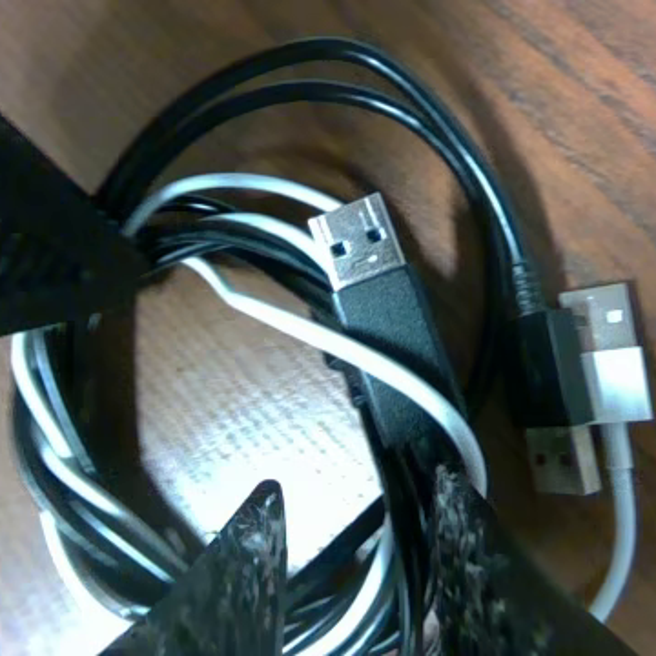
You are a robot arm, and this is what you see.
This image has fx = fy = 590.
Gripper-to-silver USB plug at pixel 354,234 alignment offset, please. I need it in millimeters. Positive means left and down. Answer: [-1, -40]
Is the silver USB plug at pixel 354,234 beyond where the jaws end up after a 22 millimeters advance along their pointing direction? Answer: yep
